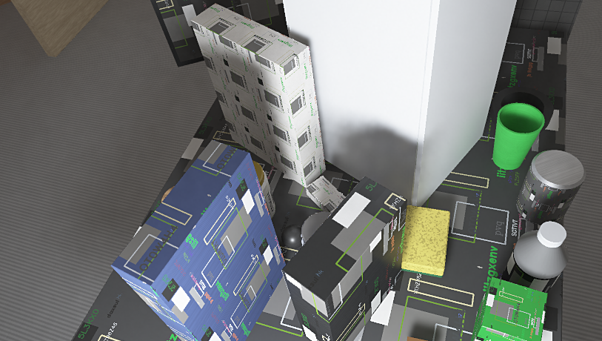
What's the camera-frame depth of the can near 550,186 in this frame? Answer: about 704 mm
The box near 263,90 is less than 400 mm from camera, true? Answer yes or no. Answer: no
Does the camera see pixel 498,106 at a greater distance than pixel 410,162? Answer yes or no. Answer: yes
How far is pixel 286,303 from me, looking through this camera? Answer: about 756 mm
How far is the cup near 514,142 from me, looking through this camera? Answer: about 790 mm
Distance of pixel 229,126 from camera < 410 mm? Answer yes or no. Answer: no
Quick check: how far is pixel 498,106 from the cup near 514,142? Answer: about 152 mm
